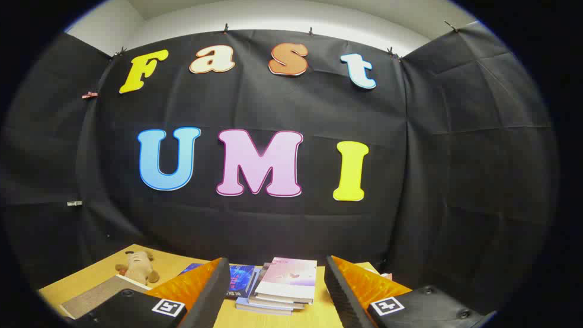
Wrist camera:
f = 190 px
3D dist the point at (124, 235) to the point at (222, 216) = 0.684 m
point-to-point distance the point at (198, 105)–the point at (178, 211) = 0.584 m
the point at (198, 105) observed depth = 0.820 m
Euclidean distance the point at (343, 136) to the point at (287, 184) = 0.379 m
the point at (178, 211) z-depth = 0.767 m
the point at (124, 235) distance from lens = 0.728 m
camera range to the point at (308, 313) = 0.389 m
